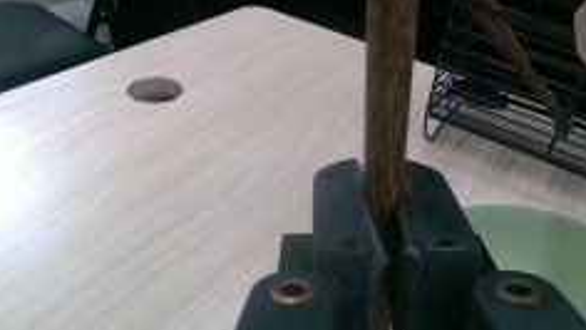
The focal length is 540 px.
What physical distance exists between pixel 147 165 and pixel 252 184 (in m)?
0.081

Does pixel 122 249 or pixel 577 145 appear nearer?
pixel 122 249

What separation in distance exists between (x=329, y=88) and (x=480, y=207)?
0.951 feet

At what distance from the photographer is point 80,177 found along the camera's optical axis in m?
0.392

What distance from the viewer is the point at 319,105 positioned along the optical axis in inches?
19.95

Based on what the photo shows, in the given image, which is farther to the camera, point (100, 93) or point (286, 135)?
point (100, 93)

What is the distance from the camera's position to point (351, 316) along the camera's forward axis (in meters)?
0.076

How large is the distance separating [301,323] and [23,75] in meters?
1.048

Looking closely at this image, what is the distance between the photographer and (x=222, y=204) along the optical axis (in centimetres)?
38.0

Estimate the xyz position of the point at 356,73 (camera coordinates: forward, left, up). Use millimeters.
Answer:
(570, -68, 97)

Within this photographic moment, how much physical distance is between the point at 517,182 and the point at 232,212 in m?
0.235

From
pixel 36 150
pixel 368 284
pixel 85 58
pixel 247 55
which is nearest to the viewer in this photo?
pixel 368 284

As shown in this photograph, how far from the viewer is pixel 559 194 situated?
424 mm

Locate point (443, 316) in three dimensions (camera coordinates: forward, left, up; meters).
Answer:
(0.075, -0.021, -0.022)

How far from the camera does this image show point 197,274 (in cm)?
32.7

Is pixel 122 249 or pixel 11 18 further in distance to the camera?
pixel 11 18

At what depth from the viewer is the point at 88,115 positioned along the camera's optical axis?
45.8cm

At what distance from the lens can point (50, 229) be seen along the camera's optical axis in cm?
34.7

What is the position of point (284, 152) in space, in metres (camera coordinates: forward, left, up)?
(0.439, 0.006, 0.010)

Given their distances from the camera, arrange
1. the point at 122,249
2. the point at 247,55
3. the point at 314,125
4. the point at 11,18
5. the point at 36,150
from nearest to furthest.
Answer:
the point at 122,249
the point at 36,150
the point at 314,125
the point at 247,55
the point at 11,18

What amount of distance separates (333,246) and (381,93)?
2.3 cm

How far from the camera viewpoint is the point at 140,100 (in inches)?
19.16

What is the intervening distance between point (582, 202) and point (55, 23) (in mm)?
1087
